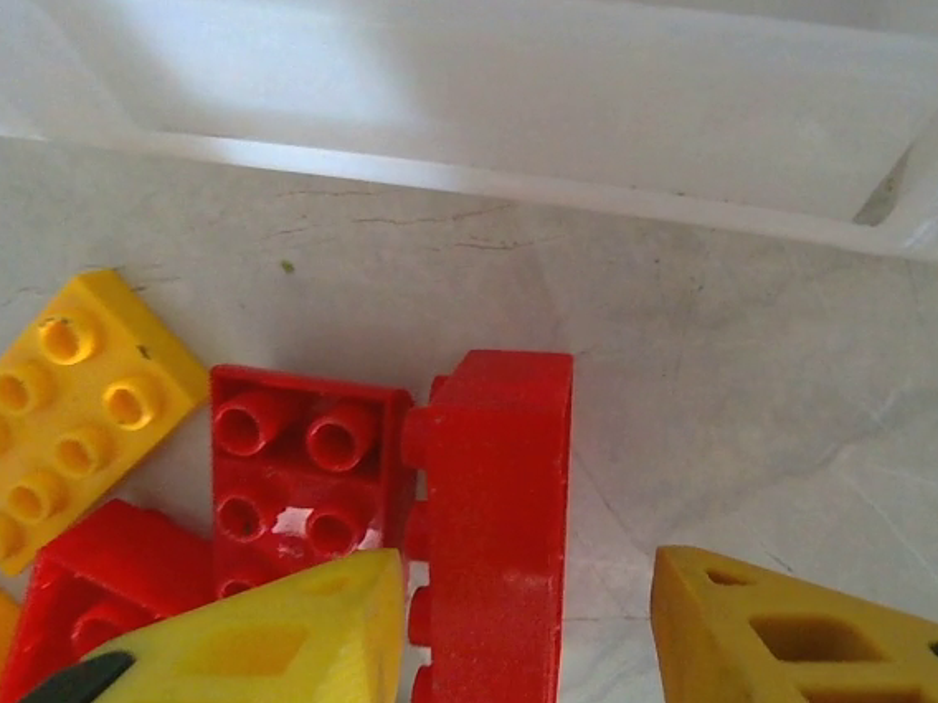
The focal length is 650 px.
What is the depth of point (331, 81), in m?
0.068
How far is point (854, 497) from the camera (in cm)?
11.7
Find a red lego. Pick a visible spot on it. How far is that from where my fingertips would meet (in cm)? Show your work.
Where the fingertips would meet: at (526, 583), depth ≈ 9.3 cm
Red lego: at (487, 439), depth ≈ 8.9 cm
Forward = object depth - fingertip depth = 8.9 - 9.3 = -0.4 cm
Right of the fingertips ≈ -0.5 cm
Down from the fingertips ≈ -2.1 cm
Total distance = √(forward² + right² + down²) = √((-0.4)² + (-0.5)² + (-2.1)²) = 2.2 cm
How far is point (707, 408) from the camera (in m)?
0.116
